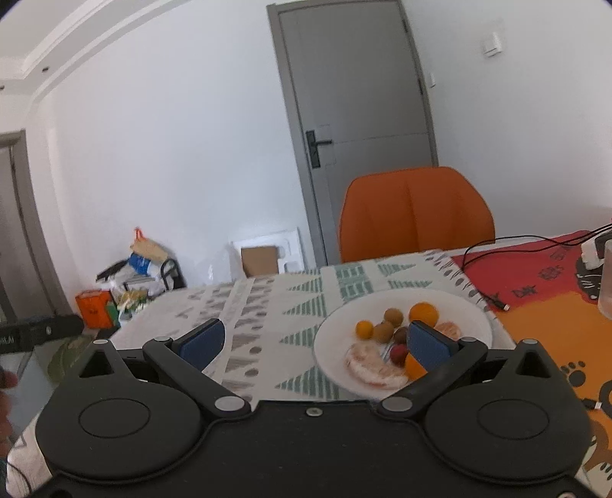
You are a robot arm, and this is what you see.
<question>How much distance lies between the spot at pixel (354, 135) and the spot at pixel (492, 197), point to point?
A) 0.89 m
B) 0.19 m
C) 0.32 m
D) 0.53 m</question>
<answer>A) 0.89 m</answer>
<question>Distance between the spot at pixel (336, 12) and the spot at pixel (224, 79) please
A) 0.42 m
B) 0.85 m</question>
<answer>B) 0.85 m</answer>
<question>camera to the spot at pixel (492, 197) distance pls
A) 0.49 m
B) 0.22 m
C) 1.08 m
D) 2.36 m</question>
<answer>C) 1.08 m</answer>
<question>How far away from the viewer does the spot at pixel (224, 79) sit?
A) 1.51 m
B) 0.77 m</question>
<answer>A) 1.51 m</answer>
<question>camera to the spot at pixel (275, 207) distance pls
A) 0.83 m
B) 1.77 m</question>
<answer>B) 1.77 m</answer>
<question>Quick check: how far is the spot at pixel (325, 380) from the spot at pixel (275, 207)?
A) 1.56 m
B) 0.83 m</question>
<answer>A) 1.56 m</answer>
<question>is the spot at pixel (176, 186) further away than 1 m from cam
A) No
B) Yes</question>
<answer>B) Yes</answer>
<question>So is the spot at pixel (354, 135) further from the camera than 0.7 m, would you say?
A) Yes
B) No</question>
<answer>A) Yes</answer>
